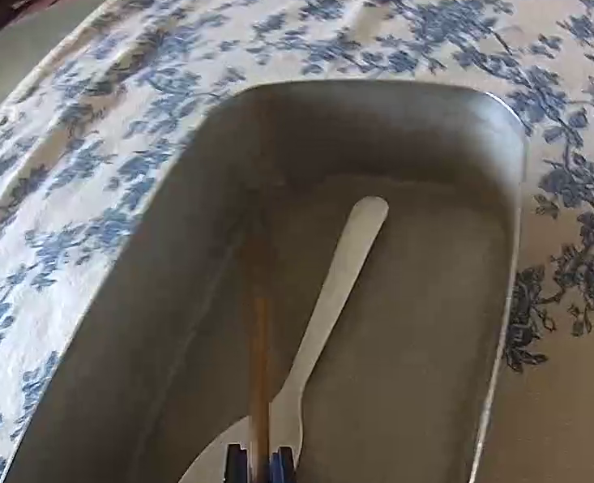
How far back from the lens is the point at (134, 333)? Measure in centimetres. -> 16.5
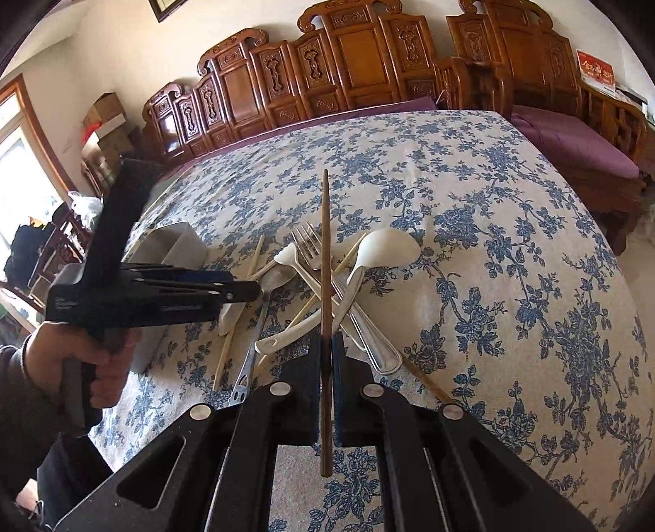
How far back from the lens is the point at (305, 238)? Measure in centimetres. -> 28.6
